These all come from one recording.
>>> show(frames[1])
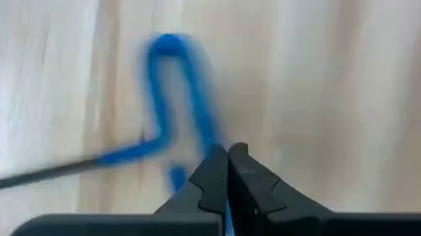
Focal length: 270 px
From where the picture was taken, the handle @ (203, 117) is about 13.7 cm away.
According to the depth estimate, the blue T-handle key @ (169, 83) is 13.7 cm from the camera.
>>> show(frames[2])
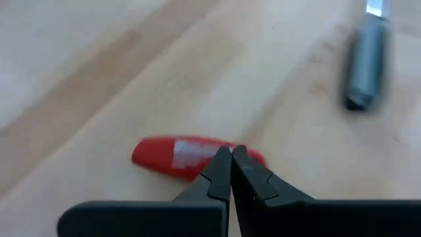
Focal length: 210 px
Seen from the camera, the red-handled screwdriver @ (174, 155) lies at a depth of 11.1 cm.
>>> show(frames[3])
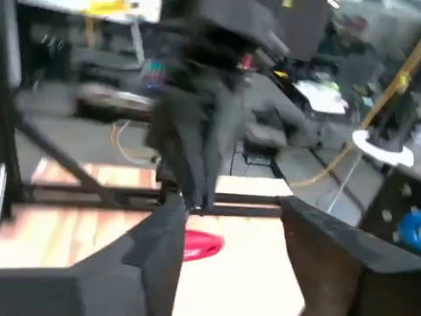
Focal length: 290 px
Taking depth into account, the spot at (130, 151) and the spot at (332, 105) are 165.8 cm apart.
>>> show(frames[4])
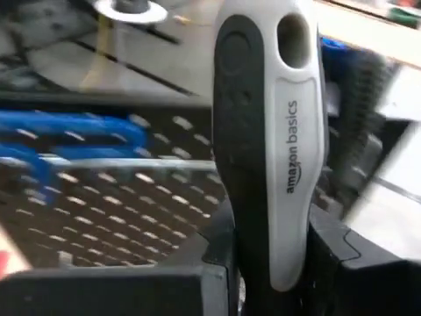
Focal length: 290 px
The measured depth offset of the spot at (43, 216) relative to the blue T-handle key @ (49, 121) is 6.9 cm.
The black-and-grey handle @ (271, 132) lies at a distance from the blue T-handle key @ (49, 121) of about 13.8 cm.
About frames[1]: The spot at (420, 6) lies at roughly 12.6 cm from the camera.
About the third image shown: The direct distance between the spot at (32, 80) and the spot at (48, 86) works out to 19.7 cm.
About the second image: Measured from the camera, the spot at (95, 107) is 13.1 cm away.
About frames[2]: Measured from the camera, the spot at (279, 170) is 13.9 cm away.
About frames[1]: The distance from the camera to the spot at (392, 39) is 12.8 cm.
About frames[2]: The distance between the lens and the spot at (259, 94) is 15.4 cm.
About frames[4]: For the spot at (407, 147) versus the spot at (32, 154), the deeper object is the spot at (407, 147).
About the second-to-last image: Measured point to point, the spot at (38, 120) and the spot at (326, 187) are 265.5 cm apart.
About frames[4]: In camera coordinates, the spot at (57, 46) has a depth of 272.1 cm.
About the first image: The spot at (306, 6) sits 13.0 cm from the camera.
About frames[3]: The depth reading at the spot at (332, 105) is 213.4 cm.
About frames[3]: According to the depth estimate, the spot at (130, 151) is 240.5 cm from the camera.
